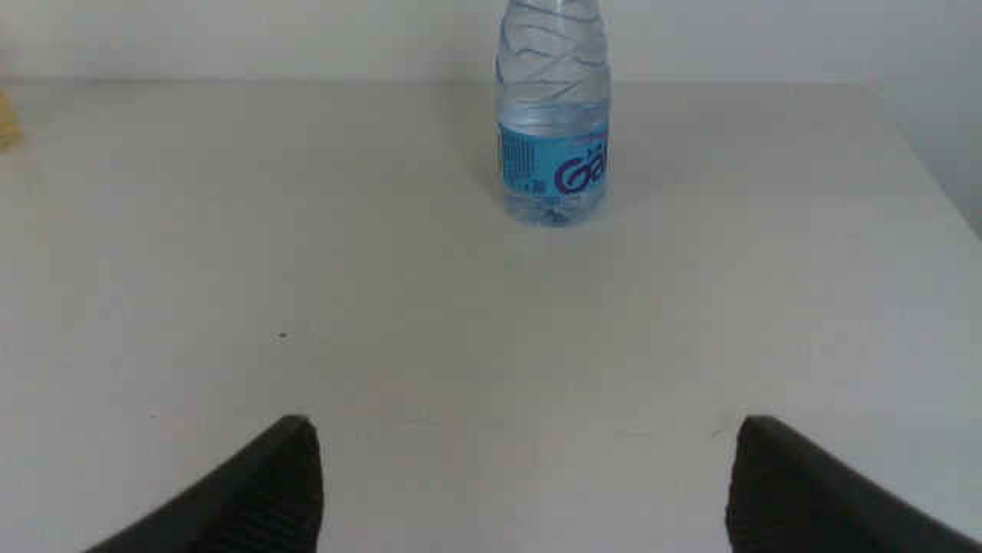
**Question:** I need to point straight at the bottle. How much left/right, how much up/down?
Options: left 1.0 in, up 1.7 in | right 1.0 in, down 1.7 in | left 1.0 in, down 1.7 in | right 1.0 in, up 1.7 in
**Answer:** right 1.0 in, up 1.7 in

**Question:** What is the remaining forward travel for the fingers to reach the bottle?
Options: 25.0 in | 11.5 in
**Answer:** 11.5 in

